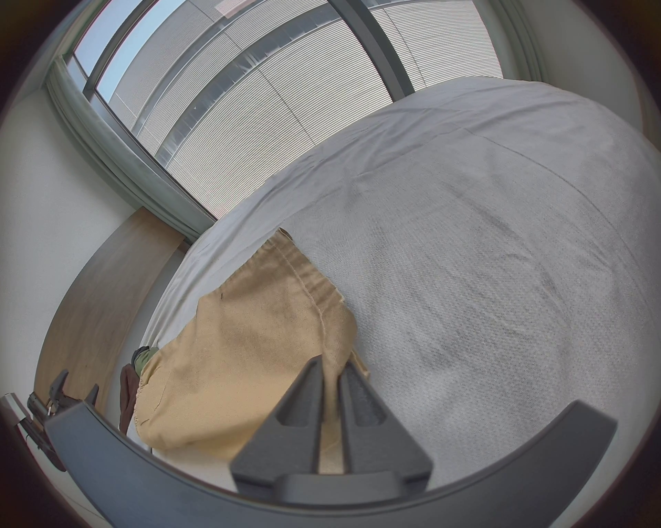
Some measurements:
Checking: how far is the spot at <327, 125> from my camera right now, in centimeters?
Around 80.5cm
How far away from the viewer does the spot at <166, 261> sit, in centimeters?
Around 87.0cm
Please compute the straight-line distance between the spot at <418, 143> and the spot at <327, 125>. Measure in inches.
Around 31.5in
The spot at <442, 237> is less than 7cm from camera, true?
No
